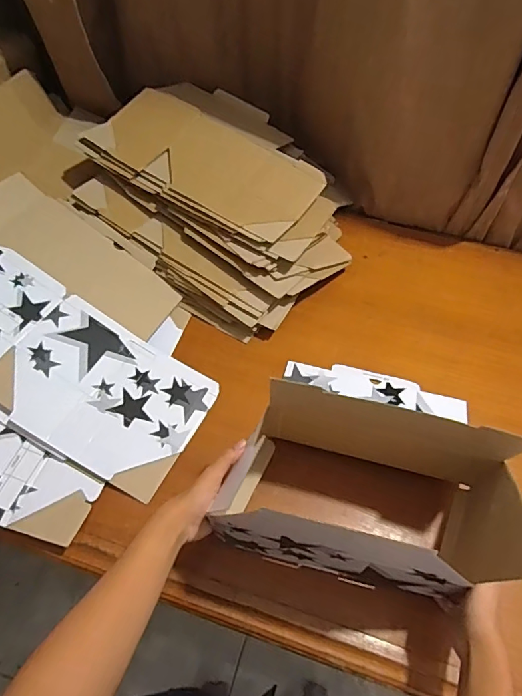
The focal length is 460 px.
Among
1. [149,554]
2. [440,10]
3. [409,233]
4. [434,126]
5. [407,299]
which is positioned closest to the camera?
[149,554]

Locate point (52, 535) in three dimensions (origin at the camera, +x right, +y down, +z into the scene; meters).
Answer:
(-0.253, 0.227, 0.556)

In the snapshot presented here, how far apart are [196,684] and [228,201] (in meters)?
1.10

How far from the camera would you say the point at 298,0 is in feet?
2.47

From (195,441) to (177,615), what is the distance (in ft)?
2.39

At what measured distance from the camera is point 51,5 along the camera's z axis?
0.75m

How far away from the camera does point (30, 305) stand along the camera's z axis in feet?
2.21

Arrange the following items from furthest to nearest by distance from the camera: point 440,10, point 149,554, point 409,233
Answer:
point 409,233
point 440,10
point 149,554

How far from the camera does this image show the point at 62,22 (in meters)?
0.77

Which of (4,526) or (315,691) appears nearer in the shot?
(4,526)

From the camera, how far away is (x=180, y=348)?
2.424ft

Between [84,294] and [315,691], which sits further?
[315,691]

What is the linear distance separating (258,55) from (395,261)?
484 millimetres

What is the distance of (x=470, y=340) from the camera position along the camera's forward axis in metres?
0.80

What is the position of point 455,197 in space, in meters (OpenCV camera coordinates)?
(0.354, -0.274, 0.839)

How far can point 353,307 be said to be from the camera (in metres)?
0.82

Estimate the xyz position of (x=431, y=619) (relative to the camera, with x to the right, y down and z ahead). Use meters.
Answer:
(0.197, 0.315, 0.533)

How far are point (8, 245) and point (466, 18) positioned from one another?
0.72 meters

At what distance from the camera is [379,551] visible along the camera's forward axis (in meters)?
0.47

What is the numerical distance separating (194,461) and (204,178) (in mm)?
466

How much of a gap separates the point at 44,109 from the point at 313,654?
1031 millimetres

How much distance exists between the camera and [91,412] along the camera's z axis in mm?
639
